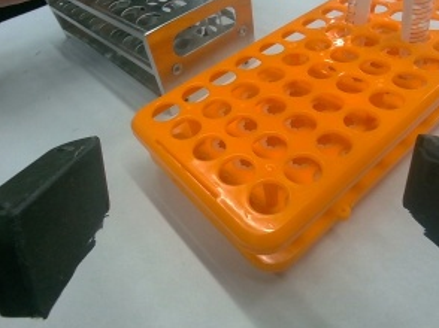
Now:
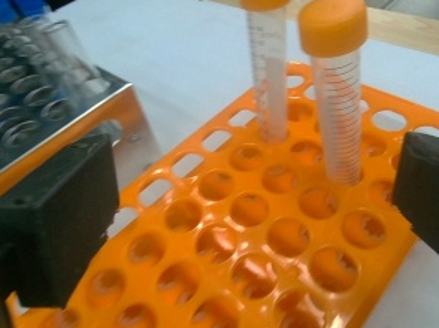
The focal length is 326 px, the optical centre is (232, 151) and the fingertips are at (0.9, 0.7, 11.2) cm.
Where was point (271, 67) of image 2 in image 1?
out of view
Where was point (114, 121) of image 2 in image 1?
[232, 9]
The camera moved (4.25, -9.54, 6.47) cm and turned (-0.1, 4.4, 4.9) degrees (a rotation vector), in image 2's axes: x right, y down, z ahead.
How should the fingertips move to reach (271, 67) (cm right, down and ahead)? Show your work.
In image 1: out of view, so can't triangulate
Depth ~ 14.8 cm
Right of the camera = (x - centre x) * depth / focal length = (271 - 232) * 14.8 / 326 = 1.8 cm
Down from the camera = (y - centre y) * depth / focal length = (67 - 151) * 14.8 / 326 = -3.8 cm
From the fingertips = (right, down, depth) - fingertips = (1.8, -3.8, 14.8) - (0.9, 0.7, 11.2) = (0.9, -4.5, 3.6) cm
If I closed now, would that point be between the fingertips? no
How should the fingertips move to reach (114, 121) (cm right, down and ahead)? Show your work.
In image 1: (232, 9)
Lens distortion: small
Corrected for the turn = (232, 9) rotated by (0.1, -4.4, -4.9) degrees = (195, 9)
Disparity in y = 9 - 121 = -112 px
Pixels from centre = 9 - 151 = -142 px
Depth = (focal length * move down - pixels from centre * move ahead) / disparity = (326 * (-9.54) - (-142) * 6.47) / (-112) = (-3110.04 - (-918.74)) / (-112) = -2191.3 / (-112) = 19.6 cm
Right of the camera = (x - centre x) * depth / focal length = (114 - 232) * 19.6 / 326 = -7.1 cm
Down from the camera = (y - centre y) * depth / focal length = (121 - 151) * 19.6 / 326 = -1.8 cm
From the fingertips = (right, down, depth) - fingertips = (-7.1, -1.8, 19.6) - (0.9, 0.7, 11.2) = (-8.0, -2.5, 8.4) cm
If I closed now, would that point be between the fingertips? no
